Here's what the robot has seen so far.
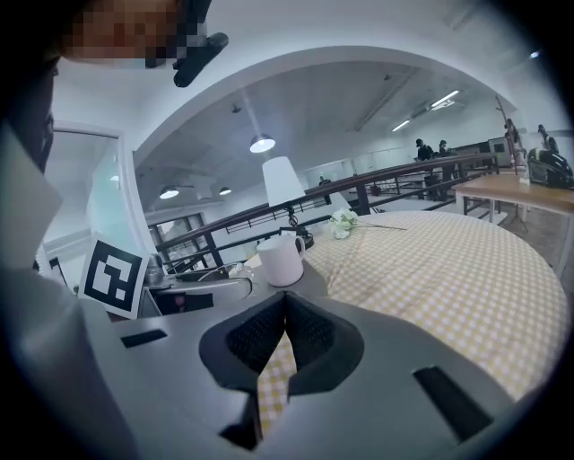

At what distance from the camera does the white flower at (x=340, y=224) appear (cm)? 51 centimetres.
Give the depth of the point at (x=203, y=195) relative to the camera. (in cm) 405 centimetres.
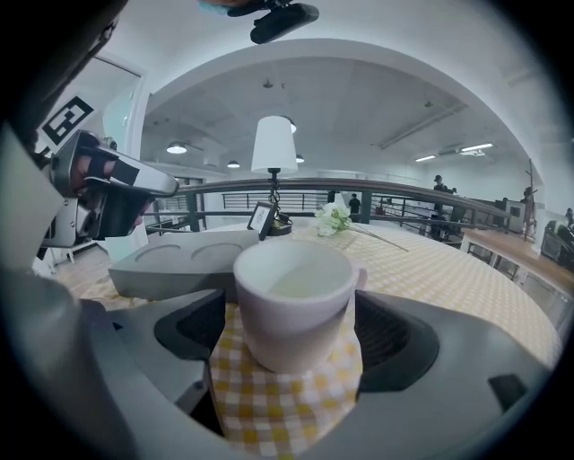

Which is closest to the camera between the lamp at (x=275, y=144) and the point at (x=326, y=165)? The lamp at (x=275, y=144).
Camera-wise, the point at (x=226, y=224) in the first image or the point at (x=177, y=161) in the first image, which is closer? The point at (x=226, y=224) in the first image.
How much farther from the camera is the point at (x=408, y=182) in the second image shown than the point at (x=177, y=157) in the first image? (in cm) 178 centimetres.
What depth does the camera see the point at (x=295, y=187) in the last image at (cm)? 83 centimetres.
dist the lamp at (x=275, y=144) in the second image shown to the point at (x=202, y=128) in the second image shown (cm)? 469 centimetres.
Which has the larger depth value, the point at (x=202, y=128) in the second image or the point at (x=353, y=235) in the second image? The point at (x=202, y=128) in the second image.
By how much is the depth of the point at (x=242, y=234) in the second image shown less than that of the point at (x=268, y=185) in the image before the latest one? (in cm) 24 centimetres.
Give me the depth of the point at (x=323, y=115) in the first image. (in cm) 337 centimetres.
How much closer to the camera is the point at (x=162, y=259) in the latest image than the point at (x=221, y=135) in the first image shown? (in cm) 278 centimetres.
